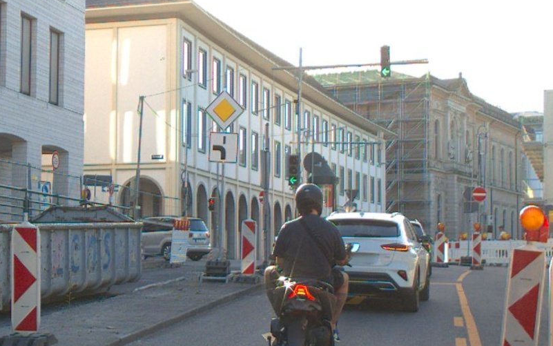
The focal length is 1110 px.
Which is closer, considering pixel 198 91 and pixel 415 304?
pixel 415 304

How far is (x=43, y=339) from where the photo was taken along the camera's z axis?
11.0m

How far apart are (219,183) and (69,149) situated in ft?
67.8

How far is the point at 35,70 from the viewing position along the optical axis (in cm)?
3737

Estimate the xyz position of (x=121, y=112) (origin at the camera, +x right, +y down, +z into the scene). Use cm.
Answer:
(-755, -284, 5387)

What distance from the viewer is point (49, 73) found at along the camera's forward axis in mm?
38225

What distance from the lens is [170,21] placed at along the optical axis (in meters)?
53.6

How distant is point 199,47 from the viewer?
5684 centimetres

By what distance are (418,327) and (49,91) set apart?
25704 mm

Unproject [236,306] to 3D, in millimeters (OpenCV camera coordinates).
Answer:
(-627, 1976, 17378)

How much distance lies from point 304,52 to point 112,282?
14478 mm

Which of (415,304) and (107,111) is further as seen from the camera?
(107,111)

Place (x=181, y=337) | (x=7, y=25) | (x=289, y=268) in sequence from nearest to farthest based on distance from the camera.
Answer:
1. (x=289, y=268)
2. (x=181, y=337)
3. (x=7, y=25)

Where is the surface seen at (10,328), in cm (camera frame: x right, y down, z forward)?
(-310, 173, 1272)

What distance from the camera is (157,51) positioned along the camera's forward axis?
53669 mm

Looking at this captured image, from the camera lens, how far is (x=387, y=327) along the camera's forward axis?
48.8 feet

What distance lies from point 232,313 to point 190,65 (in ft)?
132

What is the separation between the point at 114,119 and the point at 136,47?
3.51 meters

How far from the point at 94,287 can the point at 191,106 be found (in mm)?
37603

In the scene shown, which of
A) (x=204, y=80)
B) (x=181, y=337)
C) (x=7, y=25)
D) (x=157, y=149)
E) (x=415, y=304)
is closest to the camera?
(x=181, y=337)

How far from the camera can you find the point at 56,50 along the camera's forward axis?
39.6 meters

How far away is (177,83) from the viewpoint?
53.3 m
